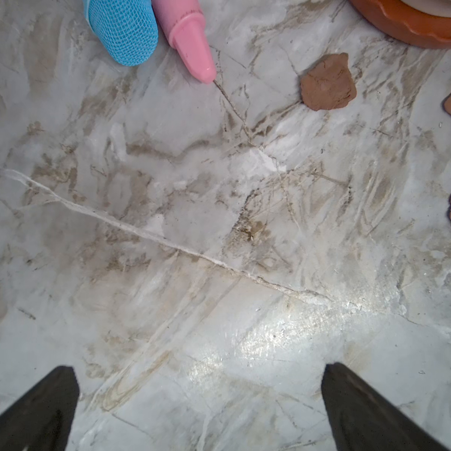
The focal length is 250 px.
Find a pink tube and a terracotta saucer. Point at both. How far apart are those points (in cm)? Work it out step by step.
Pink tube: pixel (179, 19), depth ≈ 18.2 cm
Terracotta saucer: pixel (422, 30), depth ≈ 19.1 cm
Gap in the image plane ≈ 18.3 cm
Depth gap = 19.1 − 18.2 = 0.9 cm
Total distance = √(gap in the image plane² + depth gap²) = √(18.3² + 0.9²) = 18.3 cm
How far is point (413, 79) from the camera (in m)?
0.214
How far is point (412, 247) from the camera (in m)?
0.218
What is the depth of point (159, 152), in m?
0.213
